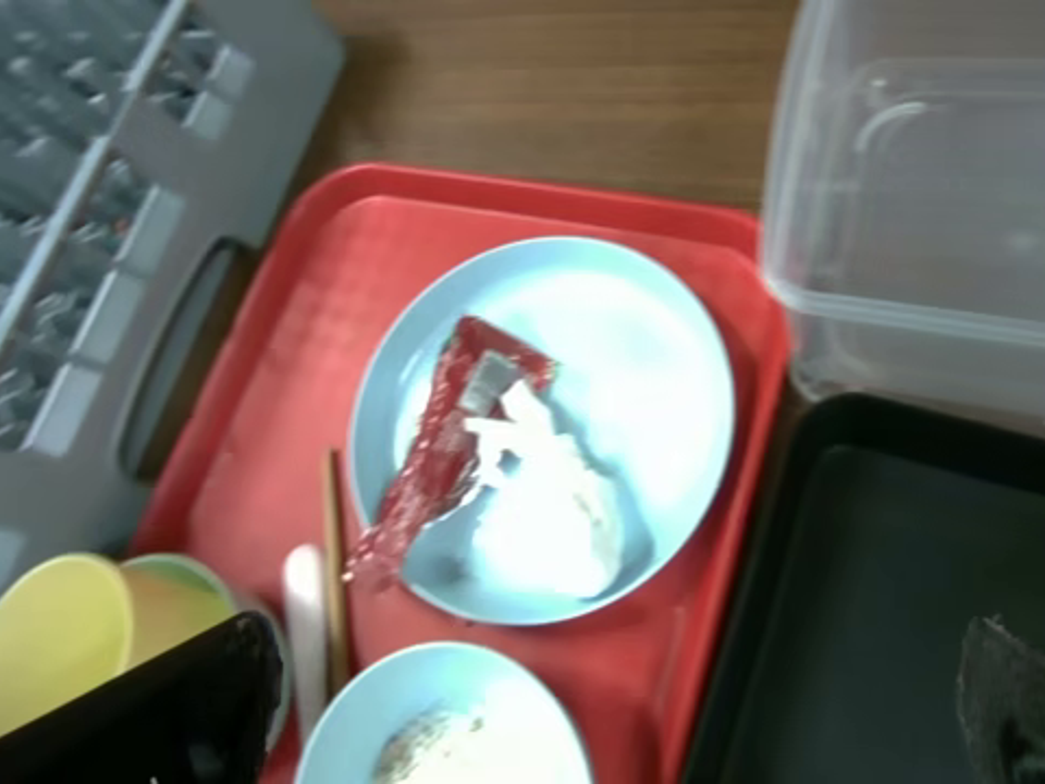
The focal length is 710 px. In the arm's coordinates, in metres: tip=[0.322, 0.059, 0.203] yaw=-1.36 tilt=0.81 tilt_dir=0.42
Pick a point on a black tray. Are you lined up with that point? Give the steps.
Black tray: at (945, 521)
Spot straight below the gripper: (726, 655)
Gap right in the picture ≈ 0.090 m
Gap up in the picture ≈ 0.050 m
Picture right, in the arm's axes = (cos(yaw), sin(yaw)) = (cos(-1.36), sin(-1.36)) = (0.209, -0.978)
Picture up, in the arm's axes = (-sin(yaw), cos(yaw)) = (0.978, 0.209)
Move = gap right · picture right + gap up · picture up = 0.090 · (0.209, -0.978) + 0.050 · (0.978, 0.209) = (0.068, -0.078) m
Target = tip + move = (0.322, 0.059) + (0.068, -0.078) = (0.390, -0.019) m
Length of the move = √(0.068² + (-0.078)²) = 0.103 m
Lined up (within 0.02 m)? 0.103 ≥ 0.02, so no
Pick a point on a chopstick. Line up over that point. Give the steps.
Chopstick: at (336, 621)
Spot straight below the gripper: (726, 655)
Gap right in the picture ≈ -0.182 m
Gap up in the picture ≈ 0.013 m
Picture right, in the arm's axes = (cos(yaw), sin(yaw)) = (cos(-1.36), sin(-1.36)) = (0.209, -0.978)
Picture up, in the arm's axes = (-sin(yaw), cos(yaw)) = (0.978, 0.209)
Move = gap right · picture right + gap up · picture up = -0.182 · (0.209, -0.978) + 0.013 · (0.978, 0.209) = (-0.025, 0.181) m
Target = tip + move = (0.322, 0.059) + (-0.025, 0.181) = (0.297, 0.240) m
Length of the move = √((-0.025)² + 0.181²) = 0.183 m
Lined up already (within 0.02 m)? 0.183 ≥ 0.02, so no
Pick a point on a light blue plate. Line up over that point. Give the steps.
Light blue plate: at (578, 295)
Spot straight below the gripper: (726, 655)
Gap right in the picture ≈ -0.067 m
Gap up in the picture ≈ 0.169 m
Picture right, in the arm's axes = (cos(yaw), sin(yaw)) = (cos(-1.36), sin(-1.36)) = (0.209, -0.978)
Picture up, in the arm's axes = (-sin(yaw), cos(yaw)) = (0.978, 0.209)
Move = gap right · picture right + gap up · picture up = -0.067 · (0.209, -0.978) + 0.169 · (0.978, 0.209) = (0.151, 0.101) m
Target = tip + move = (0.322, 0.059) + (0.151, 0.101) = (0.473, 0.160) m
Length of the move = √(0.151² + 0.101²) = 0.182 m
Lined up already (within 0.02 m)? 0.182 ≥ 0.02, so no
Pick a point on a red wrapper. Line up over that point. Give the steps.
Red wrapper: at (486, 360)
Spot straight below the gripper: (726, 655)
Gap right in the picture ≈ -0.106 m
Gap up in the picture ≈ 0.130 m
Picture right, in the arm's axes = (cos(yaw), sin(yaw)) = (cos(-1.36), sin(-1.36)) = (0.209, -0.978)
Picture up, in the arm's axes = (-sin(yaw), cos(yaw)) = (0.978, 0.209)
Move = gap right · picture right + gap up · picture up = -0.106 · (0.209, -0.978) + 0.130 · (0.978, 0.209) = (0.105, 0.131) m
Target = tip + move = (0.322, 0.059) + (0.105, 0.131) = (0.427, 0.190) m
Length of the move = √(0.105² + 0.131²) = 0.168 m
Lined up already (within 0.02 m)? 0.168 ≥ 0.02, so no
